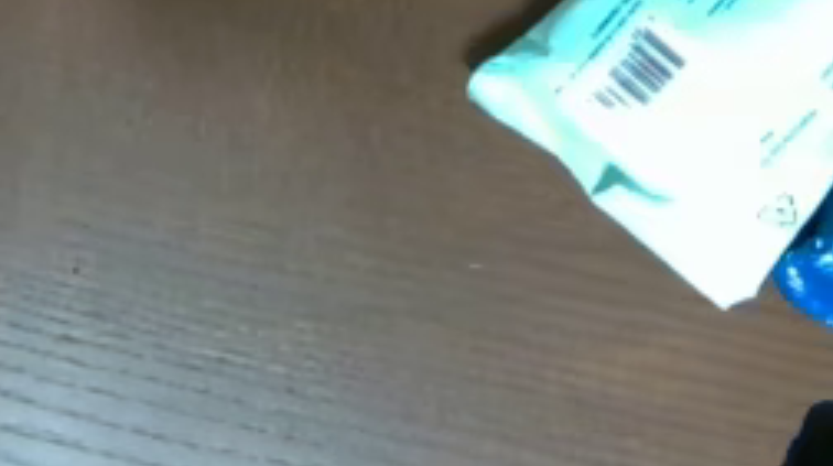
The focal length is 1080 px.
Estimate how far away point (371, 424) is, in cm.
26.4
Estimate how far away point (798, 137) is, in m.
0.240
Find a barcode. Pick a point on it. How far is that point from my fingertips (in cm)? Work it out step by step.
Where the fingertips would meet: at (256, 458), depth ≈ 9.5 cm
Barcode: at (649, 64), depth ≈ 24.0 cm
Ahead = object depth - fingertip depth = 24.0 - 9.5 = 14.5 cm
Right of the fingertips ≈ 8.6 cm
Down from the fingertips ≈ -3.7 cm
Total distance = √(ahead² + right² + down²) = √(14.5² + 8.6² + (-3.7)²) = 17.3 cm
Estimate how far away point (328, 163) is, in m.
0.263
